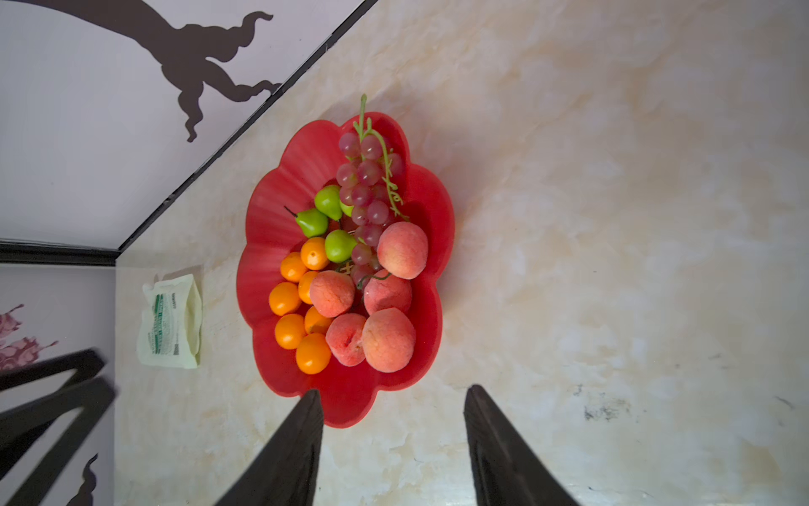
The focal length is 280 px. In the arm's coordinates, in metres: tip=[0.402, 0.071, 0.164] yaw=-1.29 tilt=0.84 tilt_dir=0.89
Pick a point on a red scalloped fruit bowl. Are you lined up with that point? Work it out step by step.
Red scalloped fruit bowl: at (313, 157)
Spot straight below the gripper: (495, 344)
Error right in the image ≈ -0.162 m
Error up in the image ≈ 0.170 m
Image right, in the arm's axes = (cos(yaw), sin(yaw)) = (cos(-1.29), sin(-1.29)) = (0.277, -0.961)
Image up, in the arm's axes = (-sin(yaw), cos(yaw)) = (0.961, 0.277)
Move = error right * image right + error up * image up = -0.162 * (0.277, -0.961) + 0.170 * (0.961, 0.277) = (0.118, 0.203) m
Target = tip + move = (0.402, 0.071) + (0.118, 0.203) = (0.520, 0.274) m
Length of the move = sqrt(0.118^2 + 0.203^2) = 0.235 m
Lined up (within 0.02 m)? 0.235 >= 0.02, so no
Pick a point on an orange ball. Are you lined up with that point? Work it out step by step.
Orange ball: at (285, 299)
Spot straight below the gripper: (495, 344)
Error right in the image ≈ -0.201 m
Error up in the image ≈ 0.033 m
Image right, in the arm's axes = (cos(yaw), sin(yaw)) = (cos(-1.29), sin(-1.29)) = (0.277, -0.961)
Image up, in the arm's axes = (-sin(yaw), cos(yaw)) = (0.961, 0.277)
Move = error right * image right + error up * image up = -0.201 * (0.277, -0.961) + 0.033 * (0.961, 0.277) = (-0.024, 0.202) m
Target = tip + move = (0.402, 0.071) + (-0.024, 0.202) = (0.378, 0.273) m
Length of the move = sqrt((-0.024)^2 + 0.202^2) = 0.203 m
Lined up (within 0.02 m)? 0.203 >= 0.02, so no
